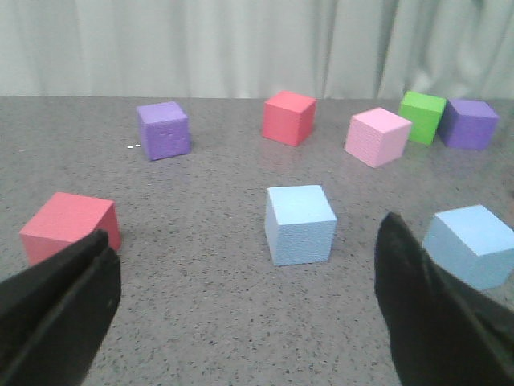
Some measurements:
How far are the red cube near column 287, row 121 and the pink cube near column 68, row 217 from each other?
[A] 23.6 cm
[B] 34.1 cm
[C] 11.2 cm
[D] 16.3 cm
B
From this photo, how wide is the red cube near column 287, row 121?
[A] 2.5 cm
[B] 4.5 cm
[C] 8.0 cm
C
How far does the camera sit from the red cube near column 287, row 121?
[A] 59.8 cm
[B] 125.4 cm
A
